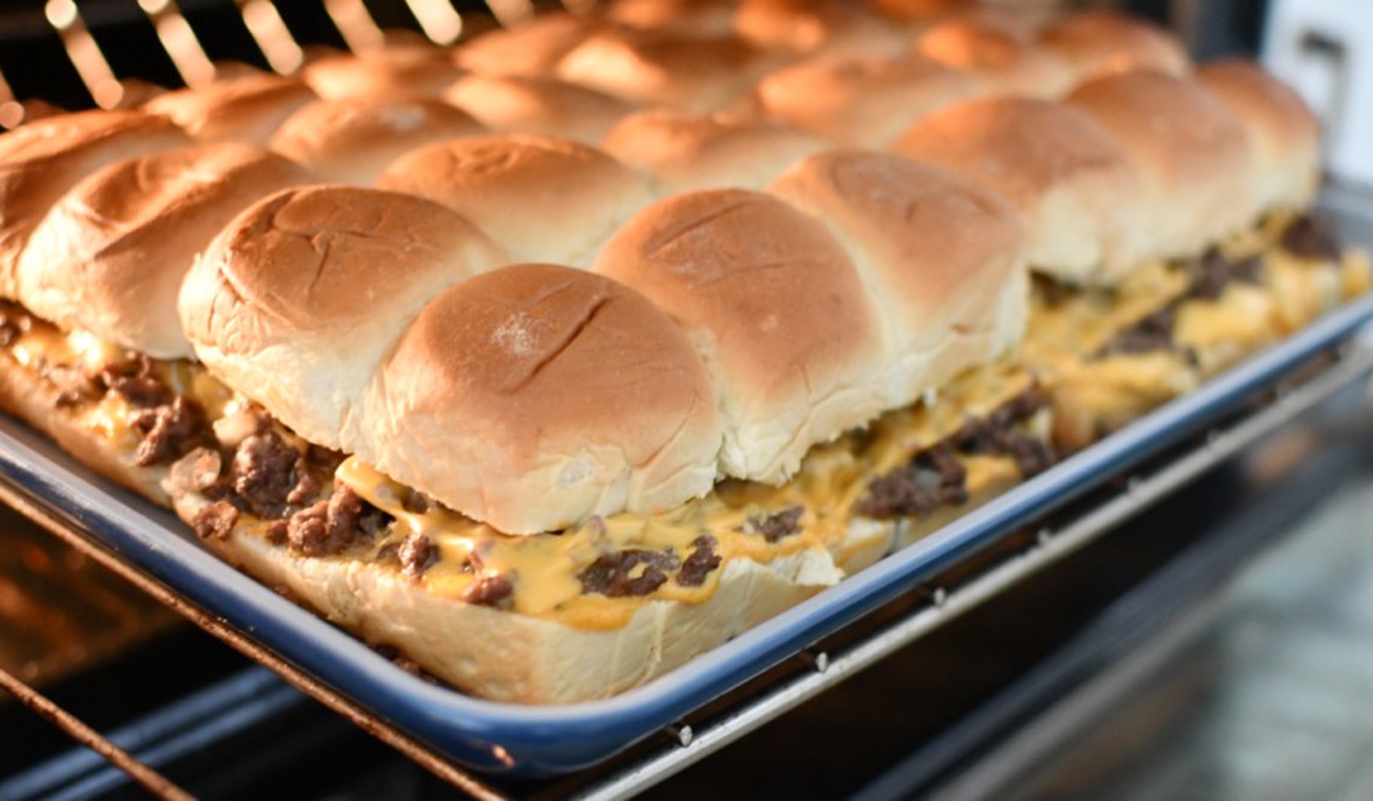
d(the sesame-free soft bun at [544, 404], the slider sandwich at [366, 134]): 12.6cm.
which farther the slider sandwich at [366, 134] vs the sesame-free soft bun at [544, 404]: The slider sandwich.
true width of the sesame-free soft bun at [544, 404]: 5.2cm.
